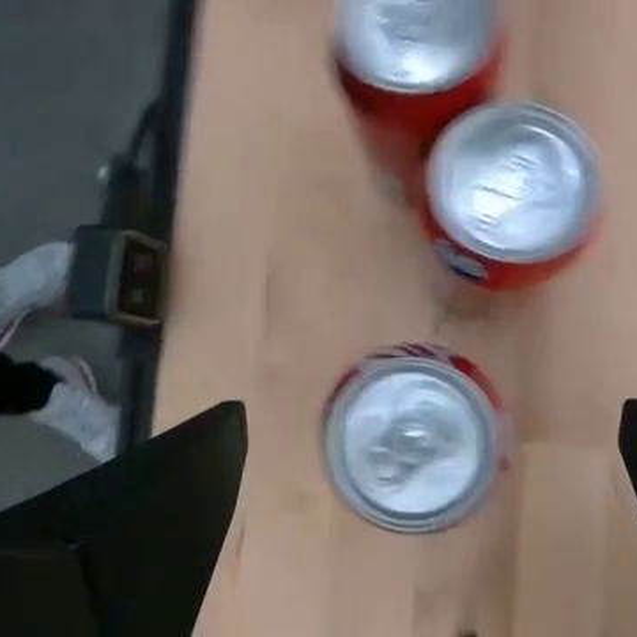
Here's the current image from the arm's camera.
The red can at pixel (416,52) lies at roughly 19.5 centimeters from the camera.
The gripper is lined up with the red can at pixel (416,52) once it moves 0.0 centimeters to the left and 7.4 centimeters up.
